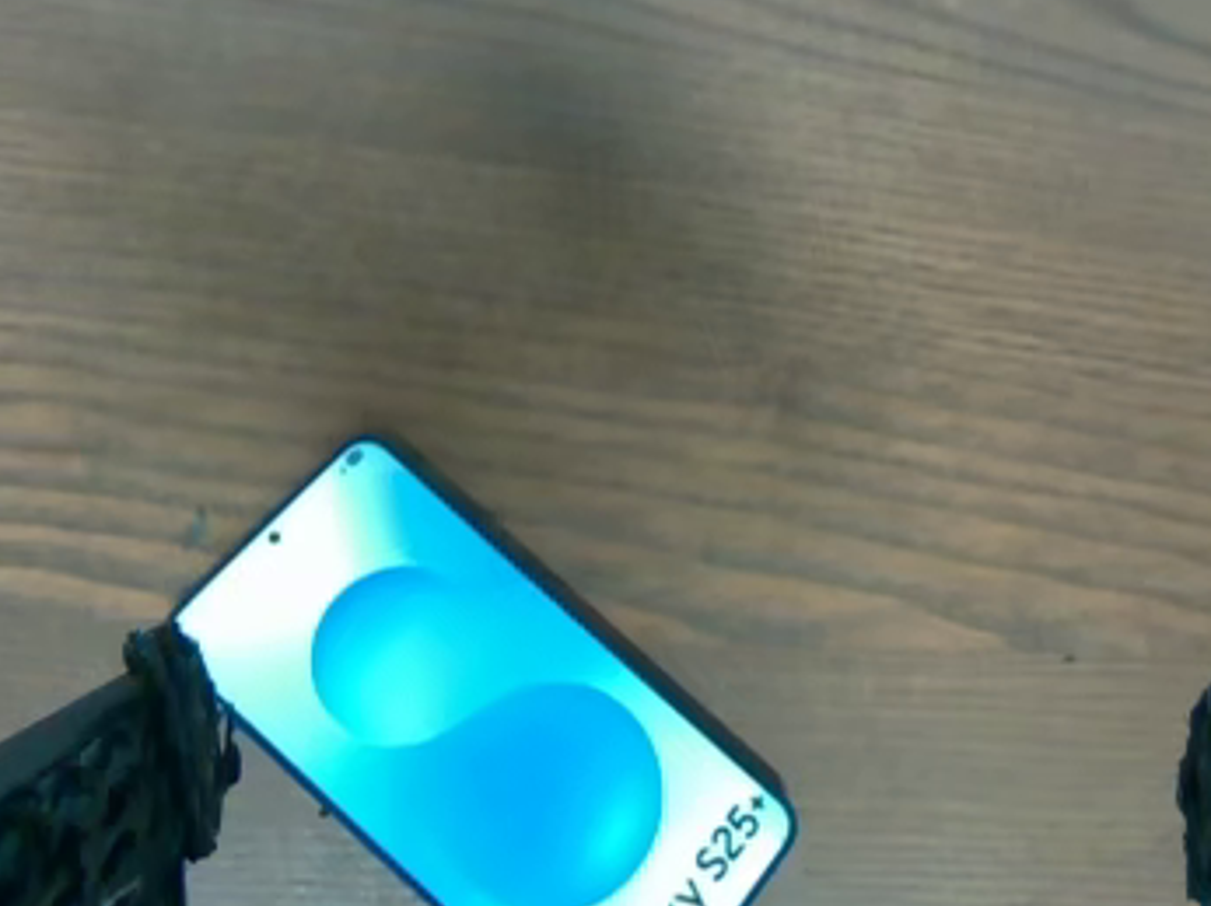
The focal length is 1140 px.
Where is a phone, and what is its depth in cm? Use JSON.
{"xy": [568, 806], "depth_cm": 28.5}
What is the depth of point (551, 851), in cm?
28.1
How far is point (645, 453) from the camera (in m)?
0.330
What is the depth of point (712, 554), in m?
0.323
